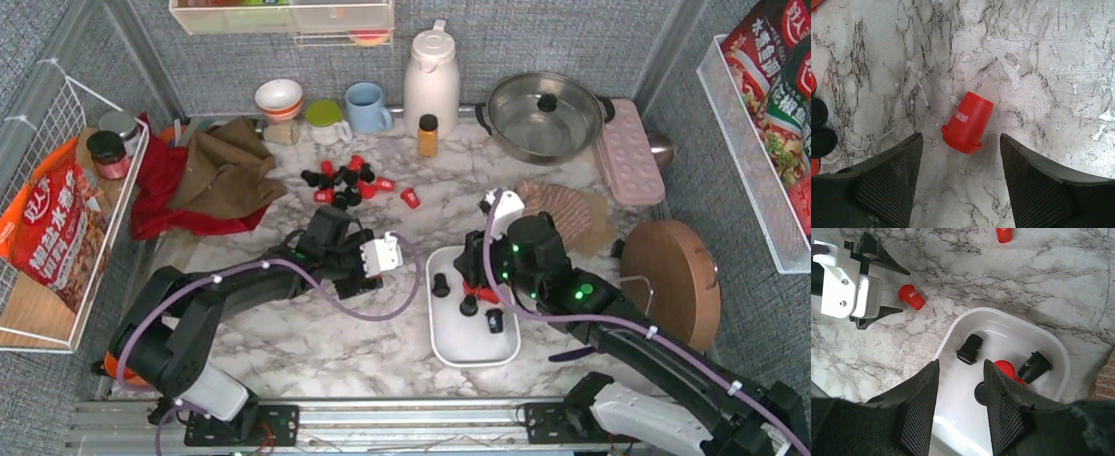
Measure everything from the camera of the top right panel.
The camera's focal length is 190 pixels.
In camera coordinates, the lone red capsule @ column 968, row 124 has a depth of 13.6 centimeters.
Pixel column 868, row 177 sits 6.8 centimeters from the camera.
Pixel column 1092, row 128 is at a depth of 13.8 centimeters.
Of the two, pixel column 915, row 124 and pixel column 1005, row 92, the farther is pixel column 915, row 124.
